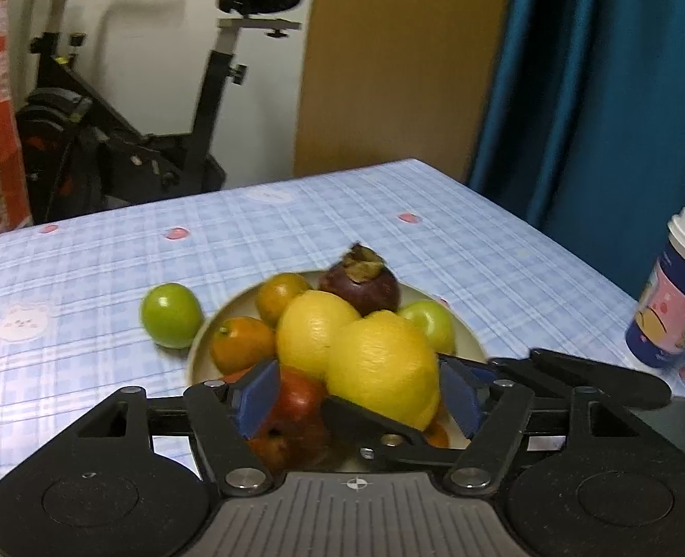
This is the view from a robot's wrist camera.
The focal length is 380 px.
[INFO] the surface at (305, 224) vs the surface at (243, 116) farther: The surface at (243, 116).
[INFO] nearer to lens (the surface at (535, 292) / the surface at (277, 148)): The surface at (535, 292).
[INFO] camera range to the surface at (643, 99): 12.9 in.
